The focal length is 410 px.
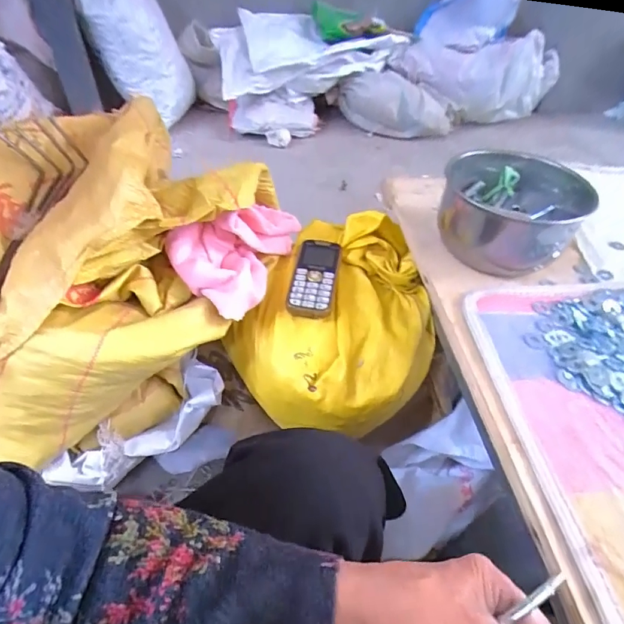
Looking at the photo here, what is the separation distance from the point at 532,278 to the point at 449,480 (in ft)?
0.97

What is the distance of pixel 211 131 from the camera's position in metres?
1.84

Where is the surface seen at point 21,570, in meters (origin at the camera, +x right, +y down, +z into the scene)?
(-0.168, 0.150, 0.240)

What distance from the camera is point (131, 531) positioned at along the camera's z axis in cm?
28.0

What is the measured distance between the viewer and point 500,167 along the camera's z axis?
0.55 meters

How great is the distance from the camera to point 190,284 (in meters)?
0.49

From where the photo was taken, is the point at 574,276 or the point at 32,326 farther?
the point at 574,276

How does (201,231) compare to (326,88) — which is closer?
(201,231)

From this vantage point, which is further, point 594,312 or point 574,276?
point 574,276

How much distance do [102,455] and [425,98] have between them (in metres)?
2.57

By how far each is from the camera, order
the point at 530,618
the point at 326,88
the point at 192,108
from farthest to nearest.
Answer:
1. the point at 326,88
2. the point at 192,108
3. the point at 530,618

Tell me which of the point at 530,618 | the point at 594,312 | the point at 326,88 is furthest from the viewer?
the point at 326,88

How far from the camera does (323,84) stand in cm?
217.9

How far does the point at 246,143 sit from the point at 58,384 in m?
1.69

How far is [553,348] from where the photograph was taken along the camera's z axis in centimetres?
41.6

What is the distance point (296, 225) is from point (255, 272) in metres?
0.12

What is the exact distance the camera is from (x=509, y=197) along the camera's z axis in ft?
1.80

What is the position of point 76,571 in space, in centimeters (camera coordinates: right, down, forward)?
(-14.8, 16.3, 26.0)

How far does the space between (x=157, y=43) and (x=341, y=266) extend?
1.43m

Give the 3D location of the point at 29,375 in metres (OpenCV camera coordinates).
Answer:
(-0.294, 0.066, 0.431)

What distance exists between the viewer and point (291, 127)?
188.4cm

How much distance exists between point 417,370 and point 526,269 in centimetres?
17.5

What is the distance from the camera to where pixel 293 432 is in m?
0.38
